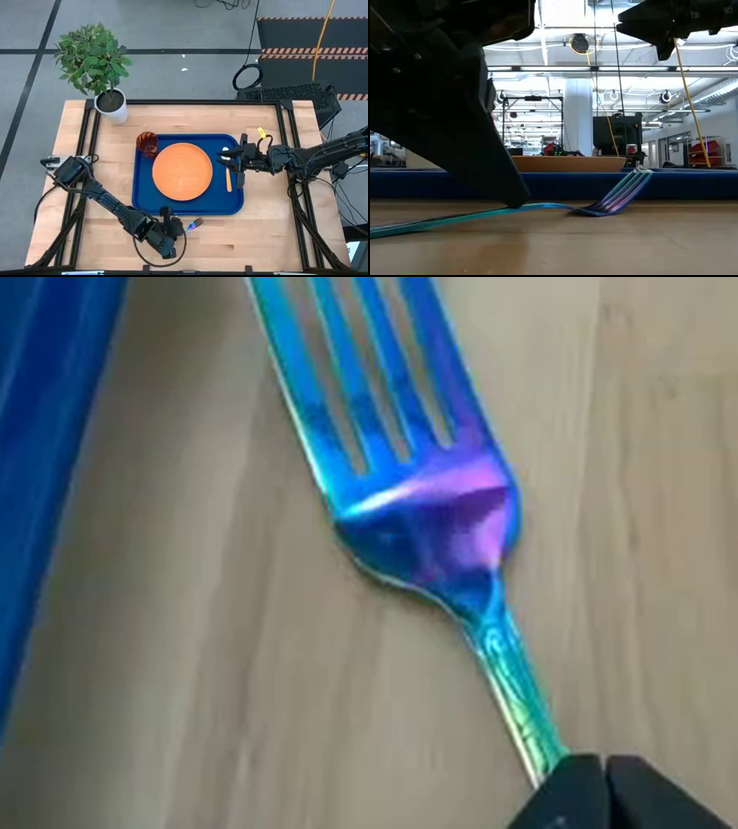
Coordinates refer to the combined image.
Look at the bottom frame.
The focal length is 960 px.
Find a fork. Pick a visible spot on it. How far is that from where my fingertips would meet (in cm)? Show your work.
Where the fingertips would meet: pixel (601, 817), depth: about 11.0 cm
Fork: pixel (393, 438), depth: about 12.6 cm
Ahead = object depth - fingertip depth = 12.6 - 11.0 = 1.6 cm
Right of the fingertips: about -2.6 cm
Down from the fingertips: about -4.7 cm
Distance = sqrt(ahead^2 + right^2 + down^2) = sqrt(1.6^2 + (-2.6)^2 + (-4.7)^2) = 5.6 cm
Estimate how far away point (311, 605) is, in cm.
12.2
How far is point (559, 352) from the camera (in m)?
0.134
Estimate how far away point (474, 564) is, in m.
0.119
